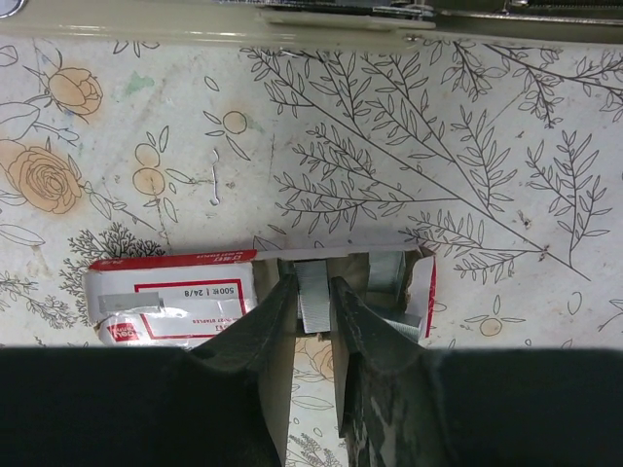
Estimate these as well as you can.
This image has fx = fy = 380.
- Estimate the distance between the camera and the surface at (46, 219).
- Relative to the camera, the surface at (46, 219) sits at a depth of 15.6 centimeters.
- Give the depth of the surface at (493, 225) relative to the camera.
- The photo places the surface at (493, 225) at a depth of 14.2 centimeters.
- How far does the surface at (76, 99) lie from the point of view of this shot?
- The range from the camera to the surface at (76, 99) is 13.5 centimeters.
